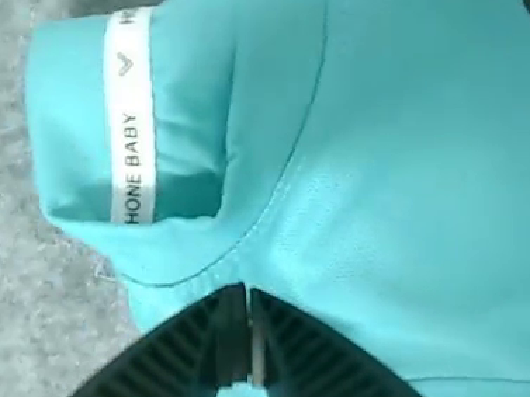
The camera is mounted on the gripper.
Looking at the picture, what's the actual width of the folded-over sleeve (centimeters)? Digits only.
7
how far away is the folded-over sleeve from the camera in this shot
(Unit: centimeters) Digits only.
14
